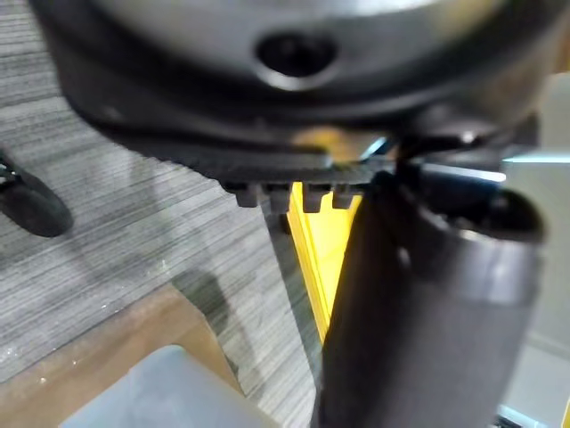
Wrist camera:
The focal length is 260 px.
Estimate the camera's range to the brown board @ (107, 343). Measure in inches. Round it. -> Approximately 19 in.
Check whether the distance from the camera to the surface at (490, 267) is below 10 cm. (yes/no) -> Yes.
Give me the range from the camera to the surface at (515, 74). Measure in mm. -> Approximately 45 mm.
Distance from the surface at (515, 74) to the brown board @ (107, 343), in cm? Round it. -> Approximately 64 cm.
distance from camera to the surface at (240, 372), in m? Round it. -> Approximately 0.91 m.
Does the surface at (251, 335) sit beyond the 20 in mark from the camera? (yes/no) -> Yes.
